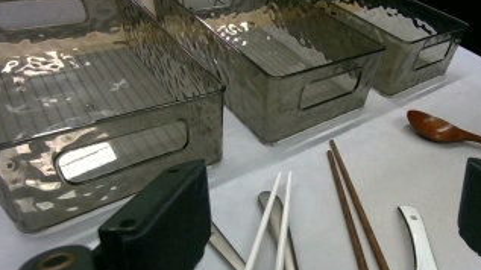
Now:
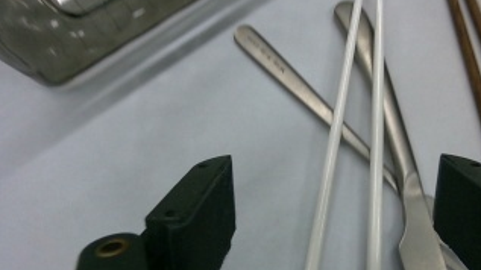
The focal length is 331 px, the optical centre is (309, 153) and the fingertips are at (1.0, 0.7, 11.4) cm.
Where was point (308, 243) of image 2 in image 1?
out of view
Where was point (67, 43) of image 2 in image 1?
[56, 201]
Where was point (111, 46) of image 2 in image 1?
[87, 208]
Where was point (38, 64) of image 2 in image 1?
[27, 214]
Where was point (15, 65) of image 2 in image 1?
[8, 212]
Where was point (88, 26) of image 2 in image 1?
[77, 192]
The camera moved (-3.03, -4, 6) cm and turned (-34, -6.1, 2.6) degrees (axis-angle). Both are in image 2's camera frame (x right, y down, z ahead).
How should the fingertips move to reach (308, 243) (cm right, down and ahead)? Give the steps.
Same point in image 1: out of view, so can't triangulate
Depth: about 16.3 cm
Right of the camera = (x - centre x) * depth / focal length = (308 - 309) * 16.3 / 331 = 0.0 cm
Down from the camera = (y - centre y) * depth / focal length = (243 - 153) * 16.3 / 331 = 4.4 cm
From the fingertips = (right, down, depth) - fingertips = (0.0, 4.4, 16.3) - (1.0, 0.7, 11.4) = (-1.0, 3.7, 4.9) cm
Between the fingers? no
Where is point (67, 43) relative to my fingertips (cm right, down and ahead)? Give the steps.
Same point in image 1: (56, 201)
Lens distortion: small, but the parallax is too slight for a reliable depth
Depth: about 15.1 cm
Right of the camera: about -11.2 cm
Down from the camera: about -5.1 cm
From the fingertips = (right, down, depth) - fingertips = (-11.2, -5.1, 15.1) - (1.0, 0.7, 11.4) = (-12.2, -5.8, 3.7) cm
Between the fingers? no
